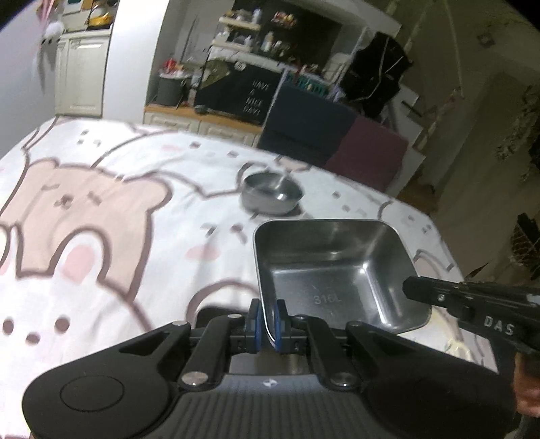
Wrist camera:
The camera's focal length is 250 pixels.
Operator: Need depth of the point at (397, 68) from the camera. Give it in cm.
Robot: 144.1 cm
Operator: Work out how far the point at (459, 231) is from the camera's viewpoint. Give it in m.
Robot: 2.264 m
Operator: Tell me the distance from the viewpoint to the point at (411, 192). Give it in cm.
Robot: 254.3 cm
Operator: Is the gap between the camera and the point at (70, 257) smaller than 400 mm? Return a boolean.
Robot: True
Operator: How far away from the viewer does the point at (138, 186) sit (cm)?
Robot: 37.8 cm
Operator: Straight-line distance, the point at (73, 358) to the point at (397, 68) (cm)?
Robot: 233.5 cm
